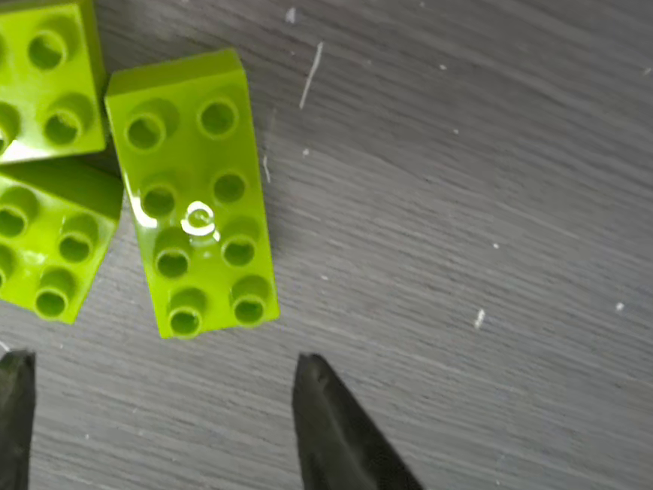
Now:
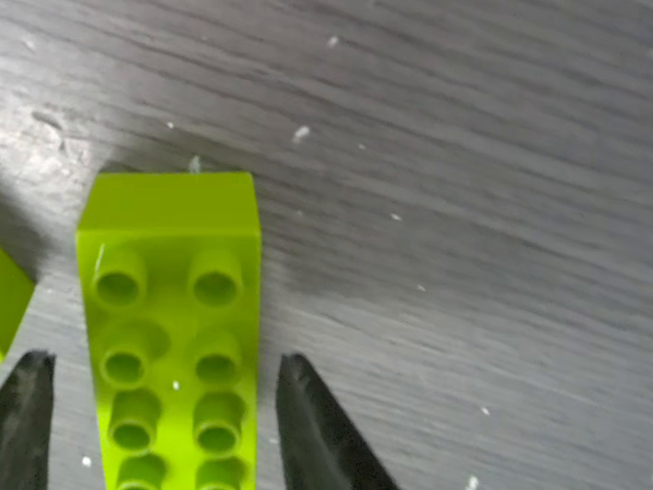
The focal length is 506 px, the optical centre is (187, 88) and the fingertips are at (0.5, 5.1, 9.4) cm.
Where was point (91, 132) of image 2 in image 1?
out of view
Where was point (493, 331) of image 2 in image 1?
[507, 171]
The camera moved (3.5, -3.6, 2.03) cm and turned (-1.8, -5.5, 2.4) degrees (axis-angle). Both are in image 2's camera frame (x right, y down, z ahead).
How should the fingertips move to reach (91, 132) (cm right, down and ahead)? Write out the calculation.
Same point in image 1: out of view, so can't triangulate
Depth: about 9.9 cm
Right of the camera = (x - centre x) * depth / focal length = (91 - 187) * 9.9 / 506 = -1.9 cm
Down from the camera = (y - centre y) * depth / focal length = (132 - 88) * 9.9 / 506 = 0.9 cm
Offset = (right, down, depth) - fingertips = (-1.9, 0.9, 9.9) - (0.5, 5.1, 9.4) = (-2.4, -4.2, 0.5) cm
Between the fingers? no
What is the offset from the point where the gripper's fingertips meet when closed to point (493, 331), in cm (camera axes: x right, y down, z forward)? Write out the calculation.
Same point in image 1: (507, 171)
Lens distortion: small
Without the rotation = (507, 171) rotated by (1.8, 5.5, -2.4) degrees = (581, 145)
Parallax in y = 145 - 331 = -186 px
Pixels from centre = 145 - 88 = 57 px
Depth = (focal length * move down - pixels from centre * move ahead) / parallax = (506 * (-3.6) - 57 * 2.03) / (-186) = (-1821.6 - 115.71) / (-186) = -1937.31 / (-186) = 10.4 cm
Right of the camera: about 6.3 cm
Down from the camera: about 4.7 cm
Offset = (right, down, depth) - fingertips = (6.3, 4.7, 10.4) - (0.5, 5.1, 9.4) = (5.8, -0.4, 1.0) cm
Between the fingers? no
